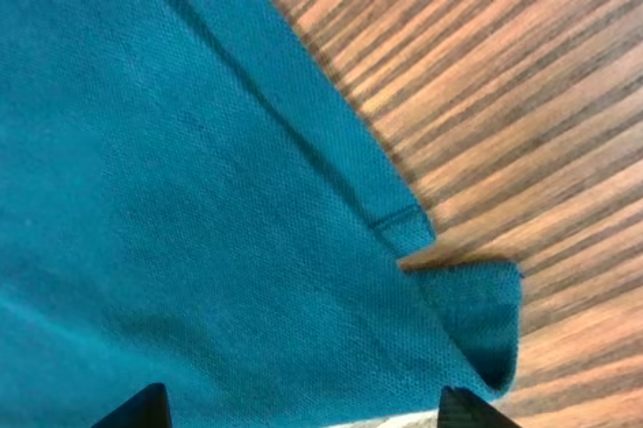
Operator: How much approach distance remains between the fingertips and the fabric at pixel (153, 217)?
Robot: 5.7 centimeters.
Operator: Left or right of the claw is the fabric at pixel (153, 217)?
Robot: Left.
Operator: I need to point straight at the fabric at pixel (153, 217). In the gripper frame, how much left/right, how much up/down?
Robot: Left 5.1 centimeters, up 2.1 centimeters.
